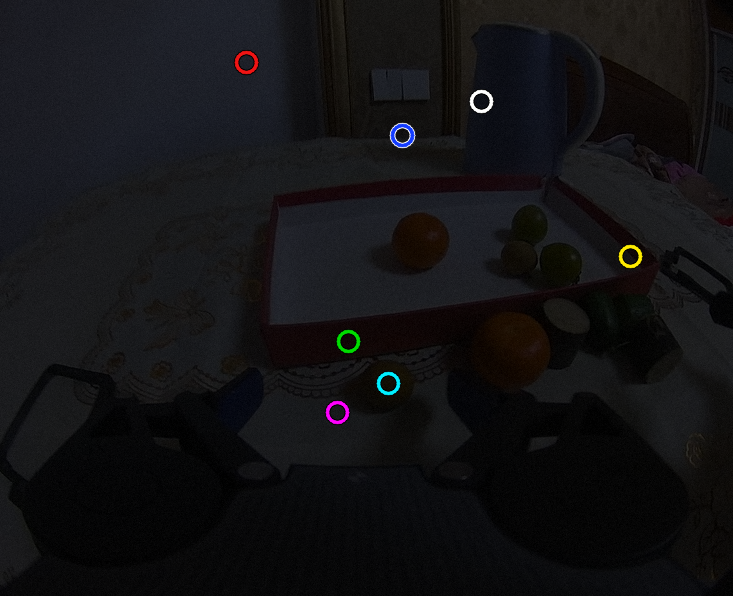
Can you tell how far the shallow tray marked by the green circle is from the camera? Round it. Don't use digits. Nineteen centimetres.
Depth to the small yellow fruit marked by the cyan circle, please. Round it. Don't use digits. Sixteen centimetres.
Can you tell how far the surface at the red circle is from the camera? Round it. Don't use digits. Eighty-seven centimetres.
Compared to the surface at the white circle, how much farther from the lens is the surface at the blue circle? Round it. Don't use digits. Fifty-two centimetres.
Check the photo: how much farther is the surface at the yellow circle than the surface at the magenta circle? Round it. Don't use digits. Seven centimetres.
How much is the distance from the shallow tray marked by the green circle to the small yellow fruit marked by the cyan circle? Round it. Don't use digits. Four centimetres.
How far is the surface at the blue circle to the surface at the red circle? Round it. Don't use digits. Fifty-five centimetres.
